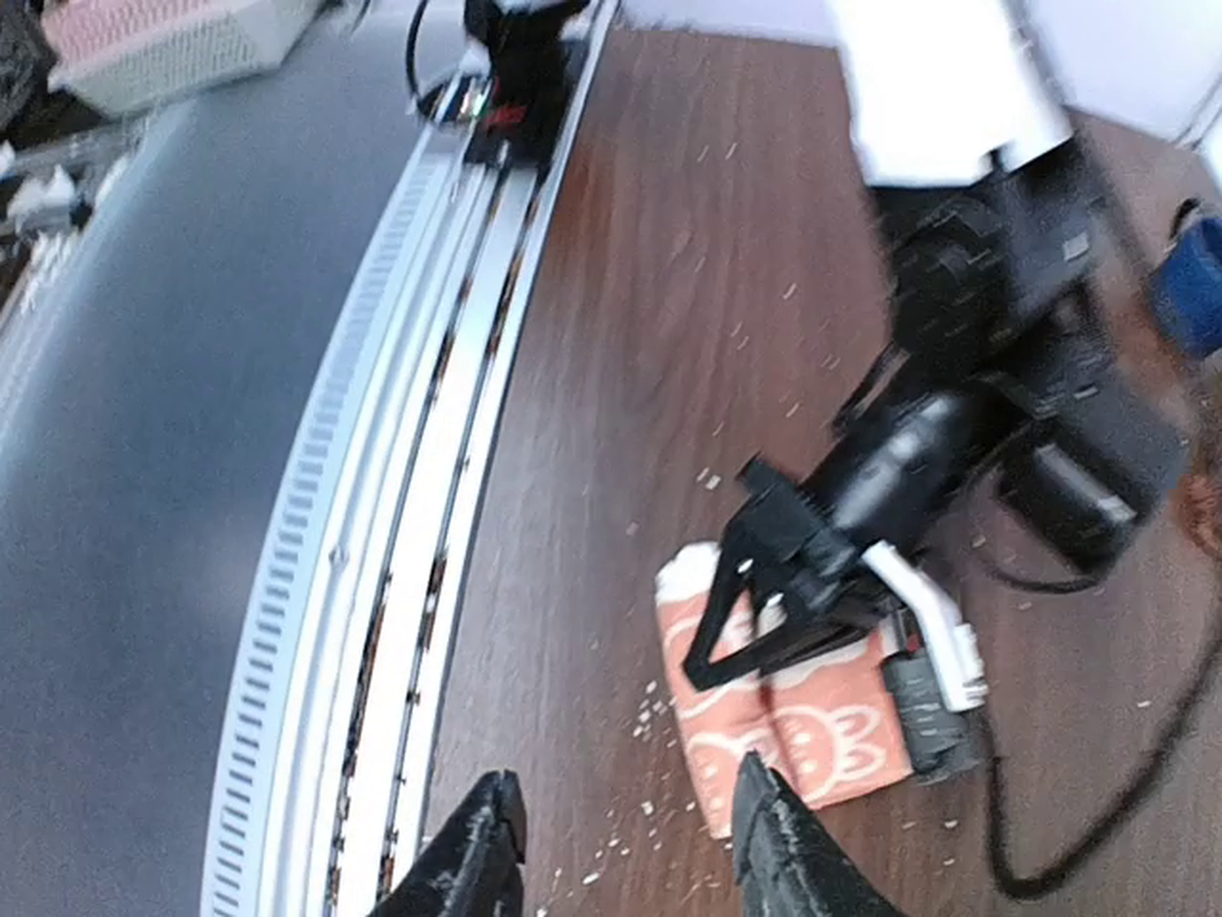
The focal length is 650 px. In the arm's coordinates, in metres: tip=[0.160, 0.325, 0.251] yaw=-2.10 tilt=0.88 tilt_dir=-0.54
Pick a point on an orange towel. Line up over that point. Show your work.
Orange towel: pixel (821, 725)
Where the gripper would land: (628, 773)
Offset right in the image ≈ 0.093 m
Offset up in the image ≈ 0.019 m
Image right, in the arm's axes = (cos(yaw), sin(yaw)) = (cos(-2.10), sin(-2.10)) = (-0.505, -0.863)
Image up, in the arm's axes = (-sin(yaw), cos(yaw)) = (0.863, -0.505)
Move = offset right · image right + offset up · image up = 0.093 · (-0.505, -0.863) + 0.019 · (0.863, -0.505) = (-0.031, -0.090) m
Target = tip + move = (0.160, 0.325) + (-0.031, -0.090) = (0.129, 0.235) m
Distance to move = √((-0.031)² + (-0.090)²) = 0.095 m
Already lined up (within 0.02 m)? 0.095 ≥ 0.02, so no
